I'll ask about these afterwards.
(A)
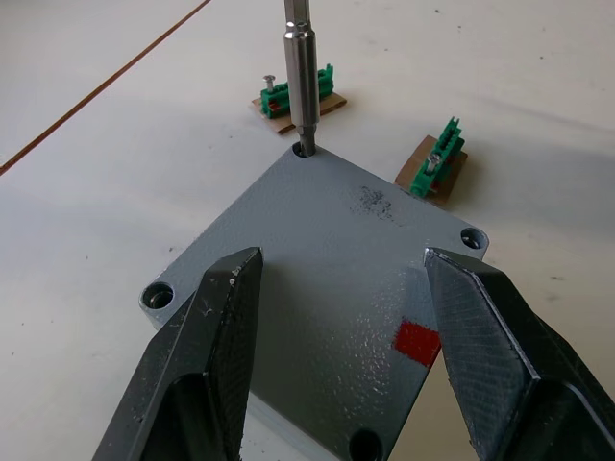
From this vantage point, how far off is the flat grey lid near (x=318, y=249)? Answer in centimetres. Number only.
10.6
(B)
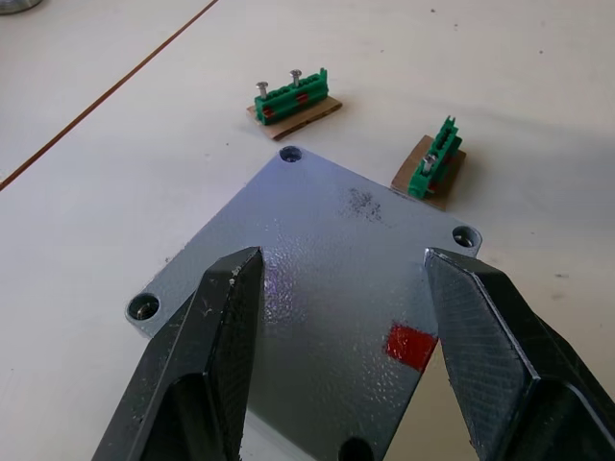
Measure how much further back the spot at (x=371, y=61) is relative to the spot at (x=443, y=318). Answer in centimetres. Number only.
16.5
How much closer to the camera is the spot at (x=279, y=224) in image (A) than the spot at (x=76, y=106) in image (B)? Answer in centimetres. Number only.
11.6
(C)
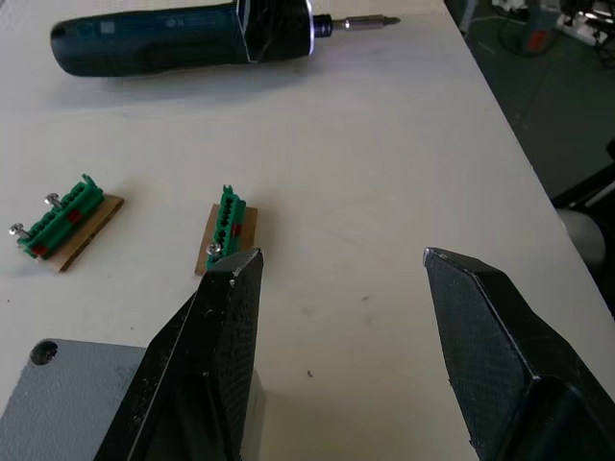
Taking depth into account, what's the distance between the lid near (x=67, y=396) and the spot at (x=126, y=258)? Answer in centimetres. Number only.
9.8
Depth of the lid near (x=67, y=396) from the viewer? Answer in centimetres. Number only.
11.0
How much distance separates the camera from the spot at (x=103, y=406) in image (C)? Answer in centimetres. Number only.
10.8
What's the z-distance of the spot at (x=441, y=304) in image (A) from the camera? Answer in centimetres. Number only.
9.2
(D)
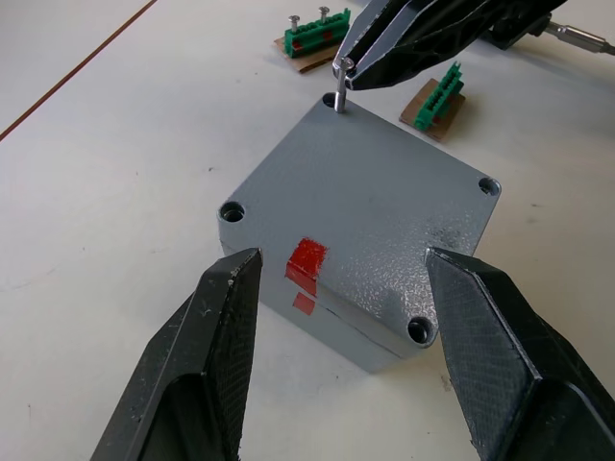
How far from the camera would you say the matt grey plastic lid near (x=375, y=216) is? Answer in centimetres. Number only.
12.4
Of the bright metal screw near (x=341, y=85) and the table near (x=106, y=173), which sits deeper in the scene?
table
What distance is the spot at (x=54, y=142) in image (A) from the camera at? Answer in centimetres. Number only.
20.1
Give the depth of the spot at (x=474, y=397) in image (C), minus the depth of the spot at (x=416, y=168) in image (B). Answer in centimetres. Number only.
-10.7
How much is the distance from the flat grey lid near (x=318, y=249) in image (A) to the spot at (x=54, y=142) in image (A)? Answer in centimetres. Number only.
17.6
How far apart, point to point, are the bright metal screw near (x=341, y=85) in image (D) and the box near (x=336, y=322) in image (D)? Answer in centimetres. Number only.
8.6
